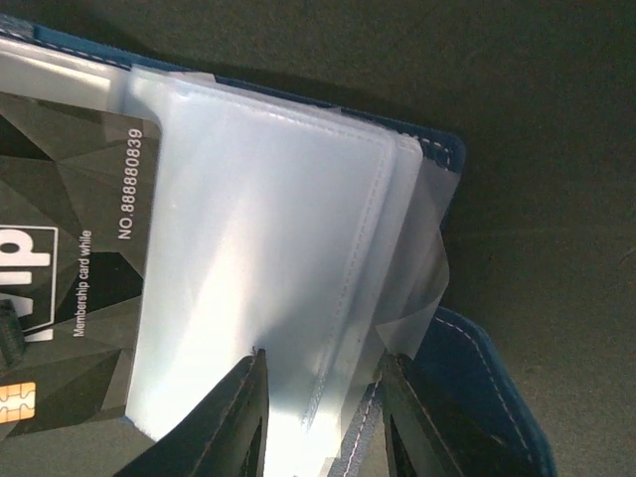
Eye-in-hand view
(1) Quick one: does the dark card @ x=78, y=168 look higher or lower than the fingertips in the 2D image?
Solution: higher
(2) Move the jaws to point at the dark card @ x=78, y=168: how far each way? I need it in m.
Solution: 0.057 metres left, 0.048 metres up
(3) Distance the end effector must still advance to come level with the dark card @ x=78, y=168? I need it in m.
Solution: roughly 0.013 metres
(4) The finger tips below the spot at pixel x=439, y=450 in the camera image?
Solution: no
